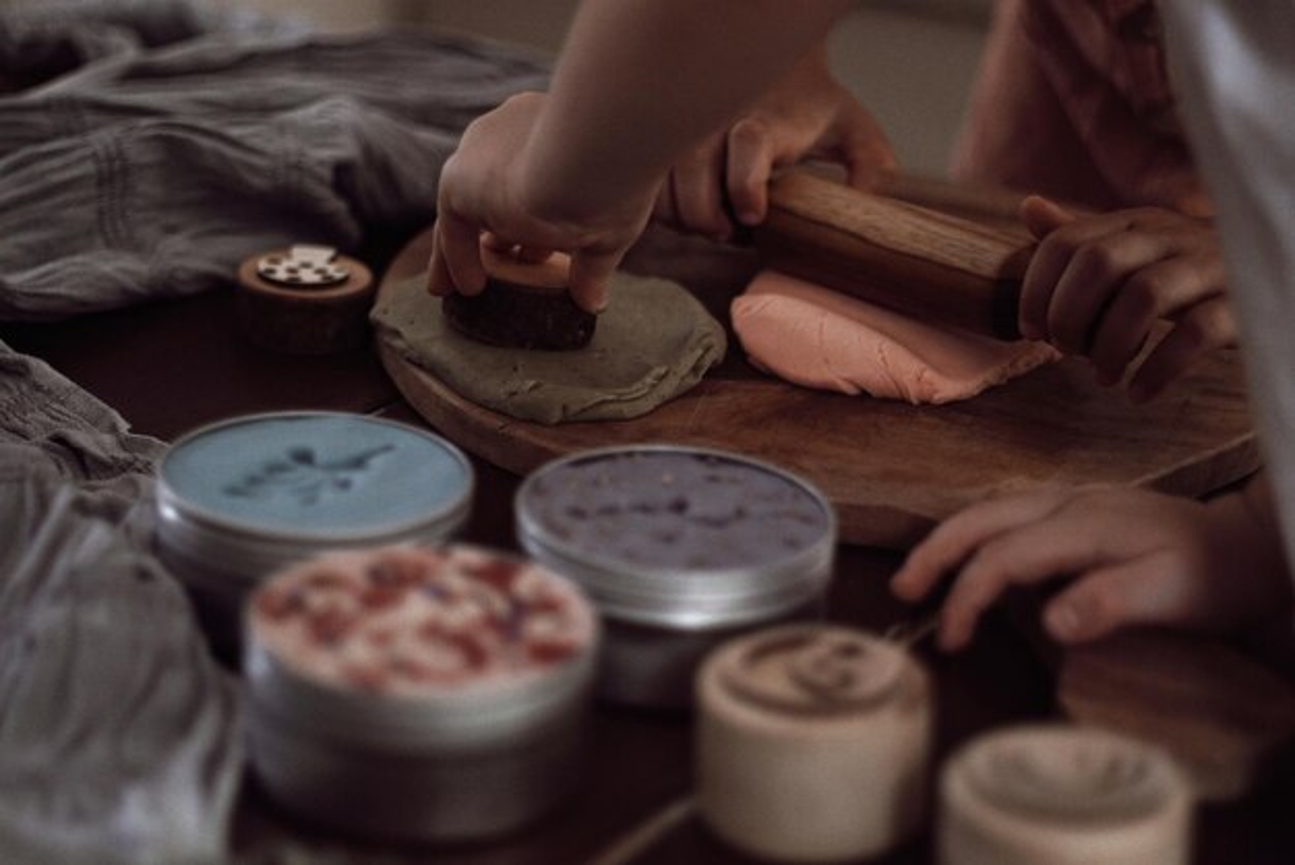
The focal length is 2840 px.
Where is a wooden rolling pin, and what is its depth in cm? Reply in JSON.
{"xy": [894, 253], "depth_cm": 95.3}
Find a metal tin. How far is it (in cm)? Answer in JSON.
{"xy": [414, 704], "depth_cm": 68.6}
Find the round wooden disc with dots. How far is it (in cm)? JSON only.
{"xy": [305, 301], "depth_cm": 98.9}
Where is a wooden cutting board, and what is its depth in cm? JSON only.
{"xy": [882, 437], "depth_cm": 91.8}
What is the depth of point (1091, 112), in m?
1.152
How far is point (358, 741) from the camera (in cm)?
69.3
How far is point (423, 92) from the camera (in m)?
1.177
